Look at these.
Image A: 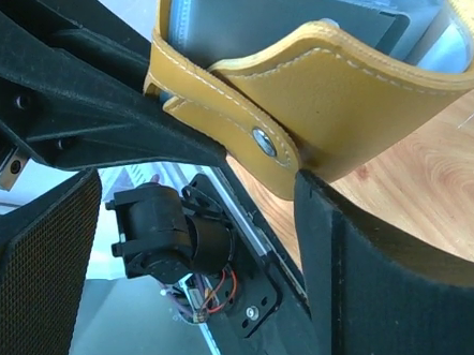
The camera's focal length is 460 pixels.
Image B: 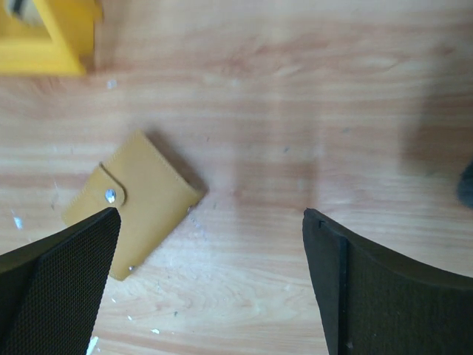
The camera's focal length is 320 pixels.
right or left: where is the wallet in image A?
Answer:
right
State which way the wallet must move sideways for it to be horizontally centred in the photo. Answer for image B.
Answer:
right
